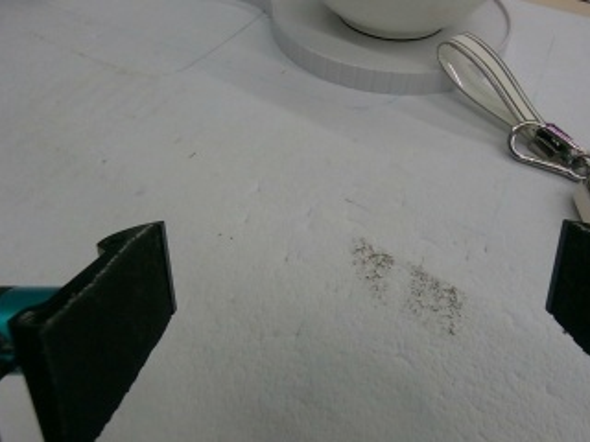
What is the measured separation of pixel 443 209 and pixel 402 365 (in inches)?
3.09

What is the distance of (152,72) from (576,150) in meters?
0.25

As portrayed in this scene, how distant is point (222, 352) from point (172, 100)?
0.513ft

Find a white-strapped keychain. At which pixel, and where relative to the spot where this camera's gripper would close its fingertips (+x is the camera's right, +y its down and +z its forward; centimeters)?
(487, 69), offset (8.8, -8.8, 9.6)

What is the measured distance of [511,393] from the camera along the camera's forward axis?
0.14m

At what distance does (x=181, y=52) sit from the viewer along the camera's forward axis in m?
0.27

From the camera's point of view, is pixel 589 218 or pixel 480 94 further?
pixel 480 94

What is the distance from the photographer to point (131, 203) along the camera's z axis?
0.627 feet

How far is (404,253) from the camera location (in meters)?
0.17

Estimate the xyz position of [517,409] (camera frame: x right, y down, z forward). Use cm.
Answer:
(7.5, 6.4, 13.1)

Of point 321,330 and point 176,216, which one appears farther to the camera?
point 176,216

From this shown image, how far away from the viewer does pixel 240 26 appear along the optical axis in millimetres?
291

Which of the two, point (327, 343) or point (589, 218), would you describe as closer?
point (327, 343)

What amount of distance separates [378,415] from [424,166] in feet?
0.40

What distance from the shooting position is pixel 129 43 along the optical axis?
27.9cm

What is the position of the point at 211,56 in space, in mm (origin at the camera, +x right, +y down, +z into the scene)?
(-55, -109, 267)

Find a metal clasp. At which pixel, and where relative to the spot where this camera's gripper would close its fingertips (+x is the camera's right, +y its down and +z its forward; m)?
(555, 150), offset (0.119, -0.043, 0.086)

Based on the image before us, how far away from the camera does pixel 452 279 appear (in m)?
0.16

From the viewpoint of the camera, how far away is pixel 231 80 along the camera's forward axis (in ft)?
0.82
